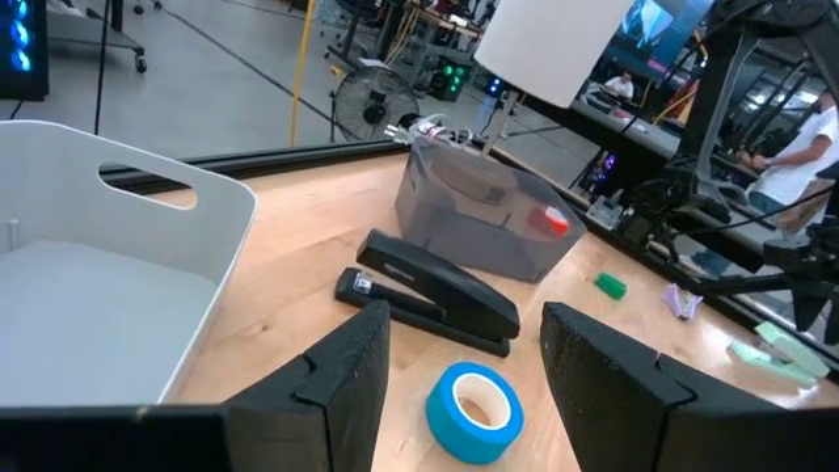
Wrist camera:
Looking at the wrist camera feed, what's the up/down separation between the black stapler at x=469, y=315 and the gripper's pointing line? Report lengths in inches. Just the number. Use signs: + is up. -4.7
Looking at the wrist camera feed, what's the up/down separation between the blue tape roll at x=476, y=441 and the gripper's pointing line? Report lengths in inches. Just the number. Positive means up. -5.7
In the direction the gripper is pointing, how far off is the blue tape roll at x=476, y=441? Report lengths in inches. Just the number. 4.0
From the tips of the fingers, how far forward along the approach axis is the black stapler at x=469, y=315? Report lengths in inches. Just the number. 8.2
